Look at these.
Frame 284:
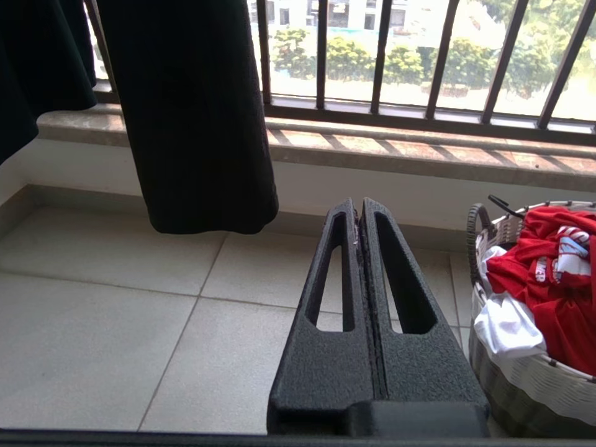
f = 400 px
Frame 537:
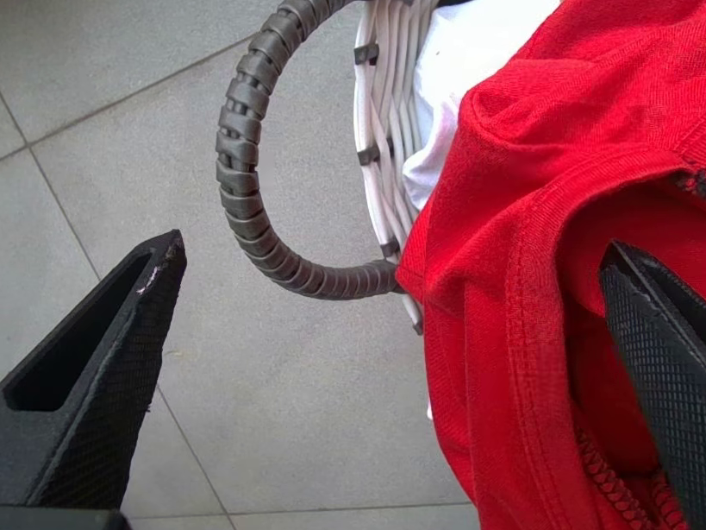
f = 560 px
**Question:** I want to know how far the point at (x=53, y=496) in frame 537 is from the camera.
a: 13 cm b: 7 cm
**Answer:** b

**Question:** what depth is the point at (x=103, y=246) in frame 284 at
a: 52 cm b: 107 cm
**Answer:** b

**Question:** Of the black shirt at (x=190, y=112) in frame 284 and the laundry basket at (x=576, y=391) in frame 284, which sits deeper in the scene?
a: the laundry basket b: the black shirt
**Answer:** a

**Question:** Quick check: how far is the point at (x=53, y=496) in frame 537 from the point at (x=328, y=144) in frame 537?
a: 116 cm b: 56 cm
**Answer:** b

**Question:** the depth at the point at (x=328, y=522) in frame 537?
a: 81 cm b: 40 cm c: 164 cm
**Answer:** a

